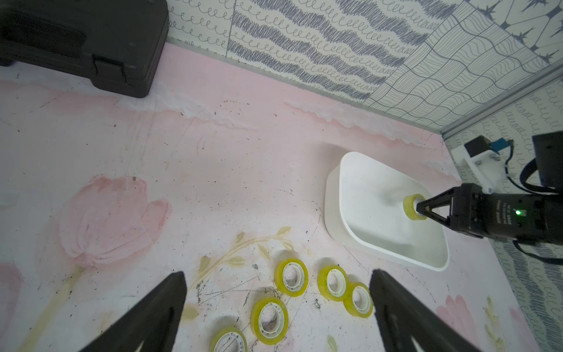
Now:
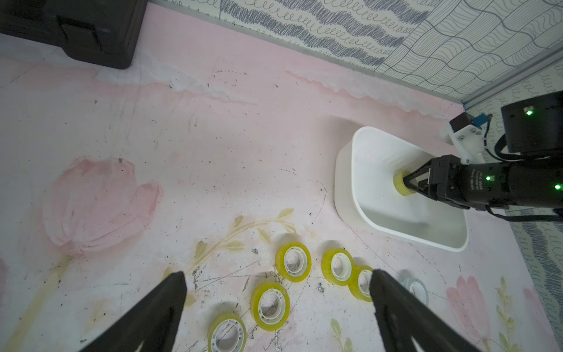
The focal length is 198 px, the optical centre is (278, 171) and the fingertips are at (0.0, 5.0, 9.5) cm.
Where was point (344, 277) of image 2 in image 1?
[339, 293]
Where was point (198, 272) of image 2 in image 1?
[201, 286]
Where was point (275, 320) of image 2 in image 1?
[274, 334]
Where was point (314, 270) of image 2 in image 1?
[311, 286]
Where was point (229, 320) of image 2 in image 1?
[231, 333]
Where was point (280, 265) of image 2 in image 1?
[279, 280]
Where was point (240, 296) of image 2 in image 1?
[241, 310]
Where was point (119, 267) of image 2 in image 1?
[127, 279]
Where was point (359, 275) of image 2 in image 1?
[353, 291]
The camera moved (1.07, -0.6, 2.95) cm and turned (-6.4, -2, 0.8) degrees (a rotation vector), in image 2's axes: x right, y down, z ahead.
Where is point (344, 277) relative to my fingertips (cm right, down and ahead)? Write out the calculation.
Same point in image 1: (339, 293)
Lens distortion: small, but non-square pixels can throw off triangulation
Depth ≈ 29.0 cm
Right of the camera ≈ 9.8 cm
Down from the camera ≈ 14.6 cm
Offset = (right, down, depth) - fingertips = (9.8, 14.6, 29.0) - (0.0, 5.0, 9.5) = (9.8, 9.6, 19.5) cm
If I closed now, would that point be between the fingertips? no
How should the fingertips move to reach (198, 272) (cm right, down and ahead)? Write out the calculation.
Same point in image 1: (201, 286)
Lens distortion: small
Corrected for the turn = (201, 286) rotated by (6.4, 2, -0.8) degrees = (214, 258)
Parallax in x = 214 - 198 = 16 px
Pixels from centre = 214 - 278 = -64 px
Depth = (focal length × move right - pixels from centre × move ahead) / parallax = (198 × 1.07 - (-64) × 2.95) / 16 = (211.86 - (-188.8)) / 16 = 400.66 / 16 = 25.0 cm
Right of the camera ≈ -10.2 cm
Down from the camera ≈ 12.0 cm
Offset = (right, down, depth) - fingertips = (-10.2, 12.0, 25.0) - (0.0, 5.0, 9.5) = (-10.2, 7.0, 15.5) cm
If I closed now, would that point be between the fingertips? no
